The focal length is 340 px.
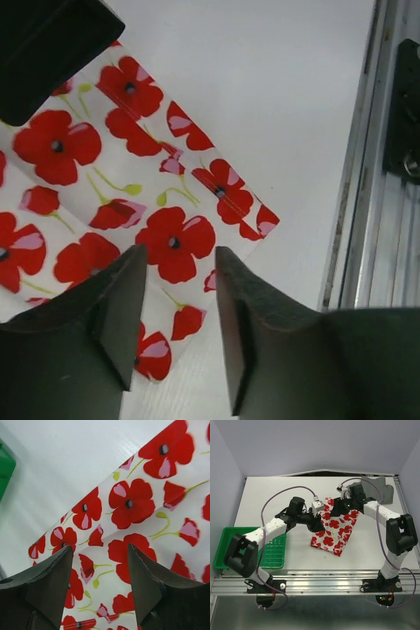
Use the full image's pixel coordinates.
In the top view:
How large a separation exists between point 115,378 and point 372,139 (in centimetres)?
41.2

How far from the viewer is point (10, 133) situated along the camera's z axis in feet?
0.86

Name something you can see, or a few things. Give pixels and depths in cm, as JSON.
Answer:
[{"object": "metal rail", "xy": [383, 175], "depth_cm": 40.8}]

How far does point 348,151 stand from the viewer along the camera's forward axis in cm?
39.8

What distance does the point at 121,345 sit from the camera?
0.10 m

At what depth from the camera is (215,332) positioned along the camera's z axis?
0.29 meters

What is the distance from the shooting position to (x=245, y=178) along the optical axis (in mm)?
337

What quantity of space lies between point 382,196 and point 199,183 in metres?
0.23

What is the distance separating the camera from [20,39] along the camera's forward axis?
13.8cm

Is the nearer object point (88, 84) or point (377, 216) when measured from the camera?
point (88, 84)

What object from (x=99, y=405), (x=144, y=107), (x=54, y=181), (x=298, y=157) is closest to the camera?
(x=99, y=405)

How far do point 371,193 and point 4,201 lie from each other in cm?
36.9

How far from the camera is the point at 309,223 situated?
35.5 cm

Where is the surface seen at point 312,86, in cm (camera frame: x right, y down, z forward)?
(11.7, -14.1, 40.0)

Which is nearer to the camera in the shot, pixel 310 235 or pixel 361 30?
pixel 310 235

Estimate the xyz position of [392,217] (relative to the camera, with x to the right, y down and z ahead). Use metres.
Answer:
(0.208, 0.009, 0.398)

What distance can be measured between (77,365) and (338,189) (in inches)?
14.26

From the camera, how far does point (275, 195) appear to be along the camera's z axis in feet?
1.14
